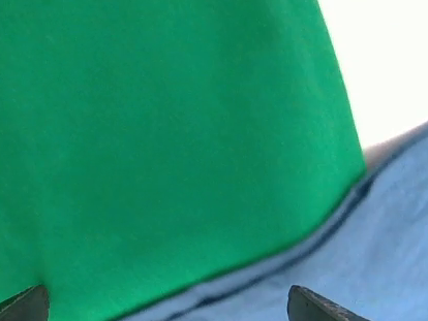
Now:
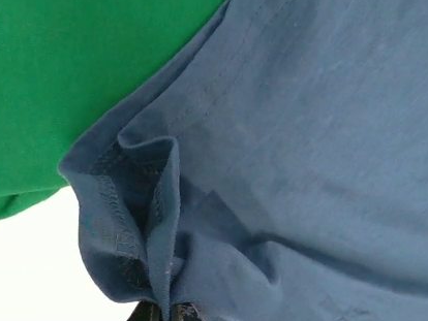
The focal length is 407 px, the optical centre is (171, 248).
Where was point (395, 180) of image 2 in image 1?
out of view
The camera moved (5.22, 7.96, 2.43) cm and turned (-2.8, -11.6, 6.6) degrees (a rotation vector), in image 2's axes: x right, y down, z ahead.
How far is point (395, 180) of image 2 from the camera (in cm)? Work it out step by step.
Match in image 1: out of view, so can't triangulate
Estimated depth ≈ 20.4 cm
